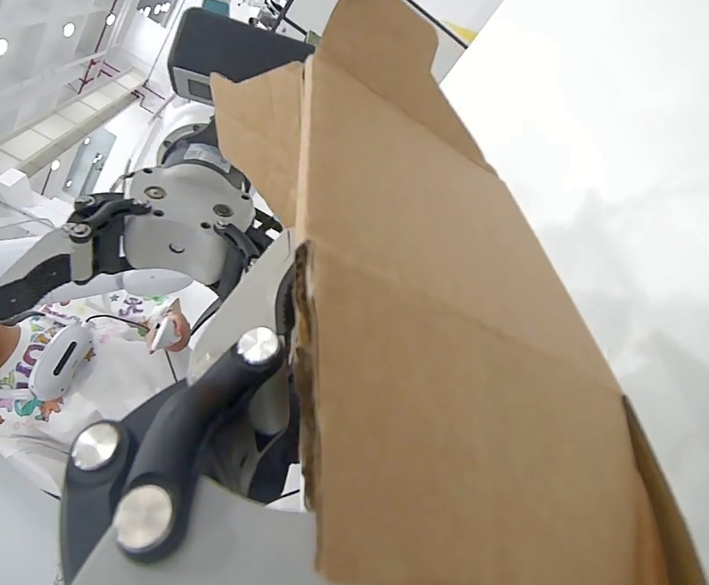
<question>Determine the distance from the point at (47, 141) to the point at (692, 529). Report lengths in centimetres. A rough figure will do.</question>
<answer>It comes to 655cm.</answer>
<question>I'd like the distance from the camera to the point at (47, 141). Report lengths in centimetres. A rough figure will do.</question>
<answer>Roughly 492cm from the viewpoint.</answer>
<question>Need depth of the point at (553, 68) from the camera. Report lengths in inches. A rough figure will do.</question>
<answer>The depth is 15in.</answer>
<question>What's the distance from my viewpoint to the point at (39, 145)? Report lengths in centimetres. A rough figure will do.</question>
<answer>I'd say 487cm.</answer>
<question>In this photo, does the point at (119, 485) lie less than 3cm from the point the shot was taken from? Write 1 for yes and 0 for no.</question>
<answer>0</answer>
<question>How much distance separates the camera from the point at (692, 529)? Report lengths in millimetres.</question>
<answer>Somewhere near 202mm.</answer>
